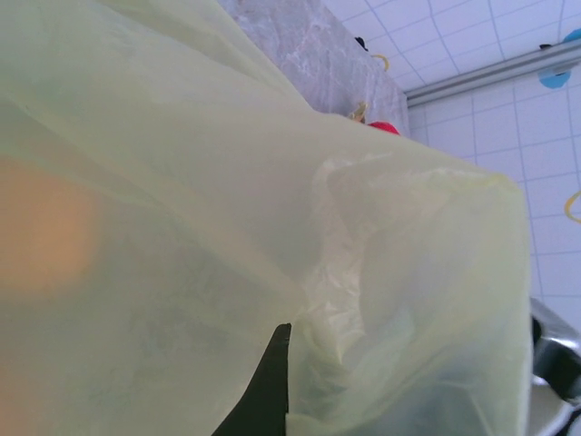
Estimate the true distance between point (83, 190) and point (64, 191). I need it in m. Tell me briefly.
~0.009 m
Estimate the camera's range to point (53, 252). I need it in m. Tell me briefly.
The depth is 0.176 m.
From this vantage point, how far off is point (83, 190), in m? Tell me briefly.
Looks like 0.193 m.
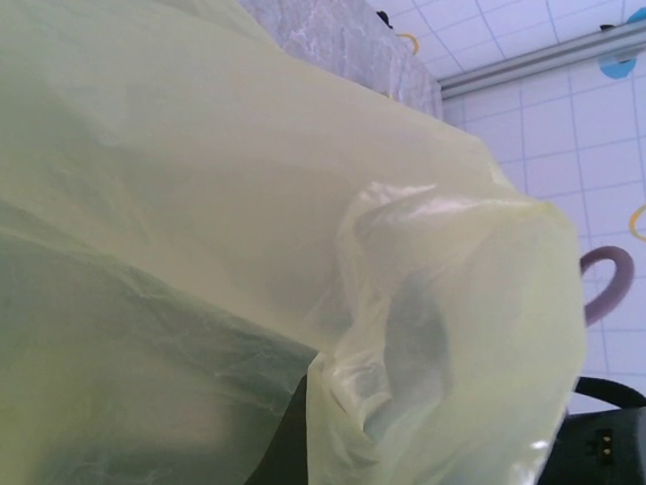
Estimate the true distance between point (458, 2) and point (18, 277). I need it in m. Tell me briefly.
~0.630 m
Estimate the camera's range to point (458, 2). I need it in m. Tell me briefly.
The depth is 0.607 m.
From this vantage point, how far off is point (176, 25), in m? Tell me briefly.
Looks like 0.263 m.
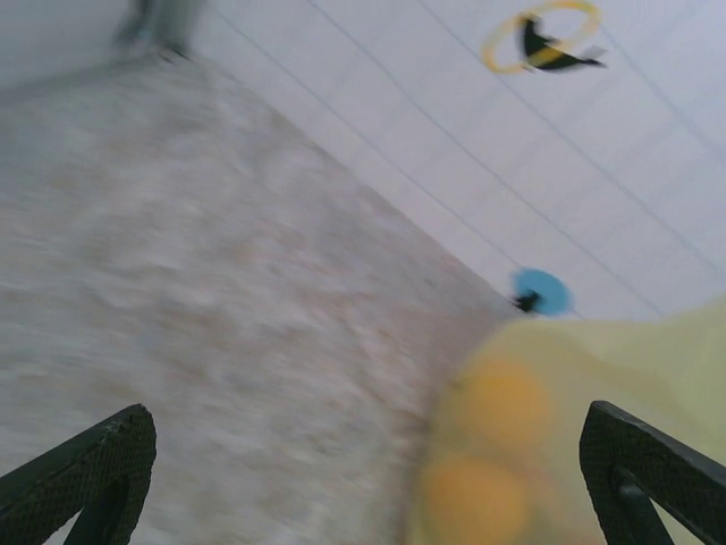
Estimate the true distance between point (264, 508) and point (395, 53). I need it in m. Tell me briefly.
~0.452 m
Estimate the camera's range to point (178, 426). I need it in m. Tell me briefly.
The depth is 0.253 m.
From this vantage point, how far off is point (456, 350), in m? Tell me briefly.
Looks like 0.458 m.
